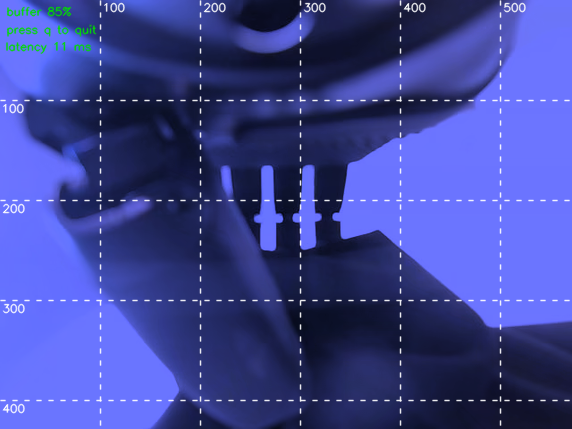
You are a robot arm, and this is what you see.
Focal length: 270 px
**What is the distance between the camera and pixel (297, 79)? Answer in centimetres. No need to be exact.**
6 cm

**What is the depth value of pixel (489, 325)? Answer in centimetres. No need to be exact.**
10 cm

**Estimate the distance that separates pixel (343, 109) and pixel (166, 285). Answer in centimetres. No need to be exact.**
6 cm

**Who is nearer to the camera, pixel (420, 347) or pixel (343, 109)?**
pixel (343, 109)

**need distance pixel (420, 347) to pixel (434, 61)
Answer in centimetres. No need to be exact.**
9 cm

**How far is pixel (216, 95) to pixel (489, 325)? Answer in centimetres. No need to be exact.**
12 cm

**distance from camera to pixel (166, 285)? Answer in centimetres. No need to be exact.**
5 cm

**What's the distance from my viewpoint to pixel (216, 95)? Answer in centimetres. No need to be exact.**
6 cm

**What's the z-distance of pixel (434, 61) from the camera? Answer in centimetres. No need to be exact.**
6 cm

